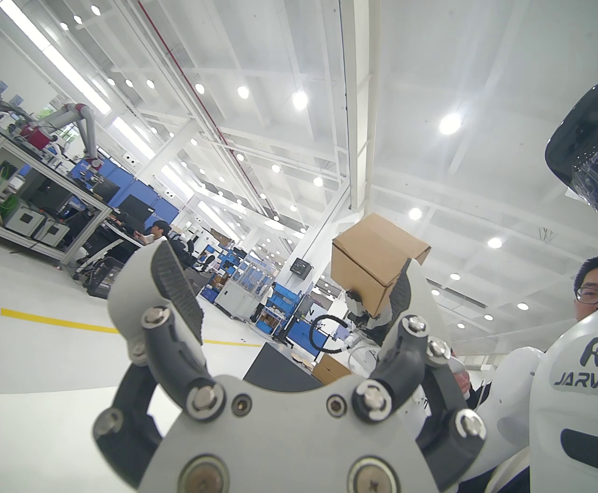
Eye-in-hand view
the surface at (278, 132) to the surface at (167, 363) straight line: 5545 millimetres.
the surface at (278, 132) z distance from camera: 4932 millimetres.
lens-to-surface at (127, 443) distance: 58 millimetres.
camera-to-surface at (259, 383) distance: 1176 millimetres.
